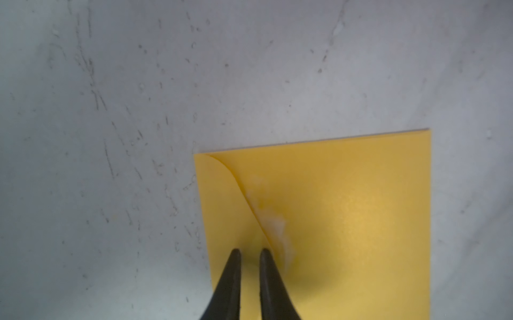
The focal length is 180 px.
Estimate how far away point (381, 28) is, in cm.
7.7
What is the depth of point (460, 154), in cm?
7.8
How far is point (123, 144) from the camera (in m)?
0.102
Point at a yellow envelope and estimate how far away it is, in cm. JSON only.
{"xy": [330, 201], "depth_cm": 8.8}
